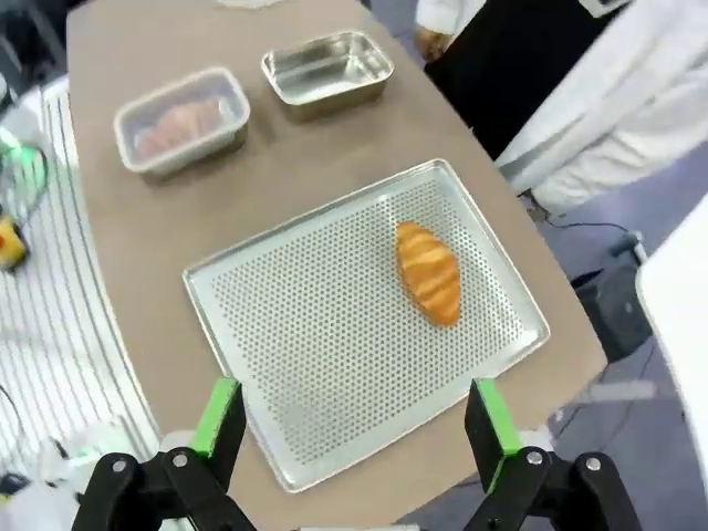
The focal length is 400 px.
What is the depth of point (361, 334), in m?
0.50
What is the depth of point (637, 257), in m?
1.61
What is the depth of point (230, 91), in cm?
54.0
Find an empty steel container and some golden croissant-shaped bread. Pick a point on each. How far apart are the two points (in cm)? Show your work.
Empty steel container: at (329, 69), depth ≈ 61.6 cm
Golden croissant-shaped bread: at (428, 272), depth ≈ 48.2 cm
Offset across the image ≈ 36.8 cm
Depth offset = 61.6 − 48.2 = 13.4 cm
Straight-line distance = √(offset across the image² + depth offset²) = √(36.8² + 13.4²) = 39.2 cm
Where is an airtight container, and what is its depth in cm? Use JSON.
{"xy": [183, 156], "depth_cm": 48.9}
